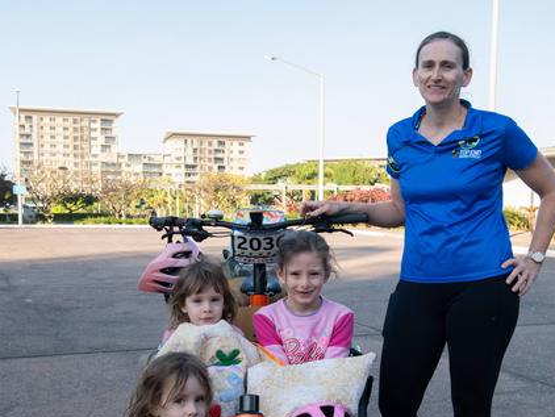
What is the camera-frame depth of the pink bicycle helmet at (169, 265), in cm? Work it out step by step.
Edges: (190, 238), (143, 292)
Real span parallel to the image plane ≈ 37.3 cm
Span in pixels = √((190 - 143)² + (292 - 238)²) = 72 px
Focal length ≈ 650 px
Distance from the camera = focal length × real span / span in pixels = 650 × 37.3 / 72 = 336.7 cm
